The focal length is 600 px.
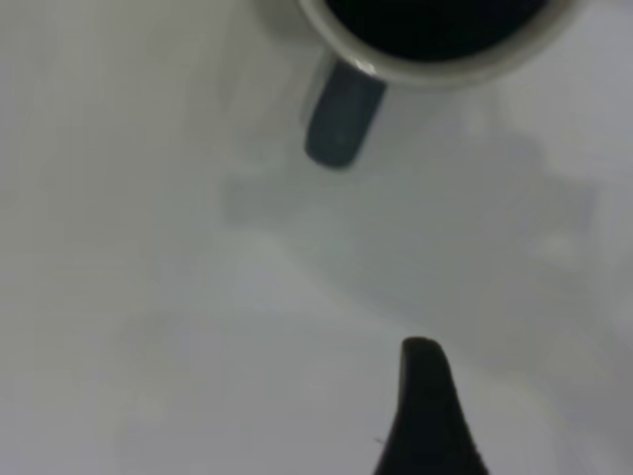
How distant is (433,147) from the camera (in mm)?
274

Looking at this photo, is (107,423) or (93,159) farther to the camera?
(107,423)

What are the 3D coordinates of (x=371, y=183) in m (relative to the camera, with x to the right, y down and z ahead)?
(0.023, -0.029, 0.284)

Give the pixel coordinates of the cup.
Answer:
(435, 59)

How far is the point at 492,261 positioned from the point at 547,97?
80 mm

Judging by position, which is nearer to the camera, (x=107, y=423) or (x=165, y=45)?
(x=165, y=45)

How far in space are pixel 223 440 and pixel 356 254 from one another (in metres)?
0.144

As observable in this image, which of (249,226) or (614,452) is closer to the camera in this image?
(249,226)

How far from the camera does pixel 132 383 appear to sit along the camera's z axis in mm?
343

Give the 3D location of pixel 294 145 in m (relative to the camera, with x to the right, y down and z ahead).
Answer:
(-0.013, -0.046, 0.279)

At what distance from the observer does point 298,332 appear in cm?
32.1

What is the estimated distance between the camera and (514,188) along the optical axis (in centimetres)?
27.9

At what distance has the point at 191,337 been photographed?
0.327 metres

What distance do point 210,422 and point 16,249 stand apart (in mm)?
140

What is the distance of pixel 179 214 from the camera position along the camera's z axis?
298mm

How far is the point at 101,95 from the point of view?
0.276 m

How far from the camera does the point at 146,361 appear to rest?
0.336 metres

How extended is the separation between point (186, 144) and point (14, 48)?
3.30 inches
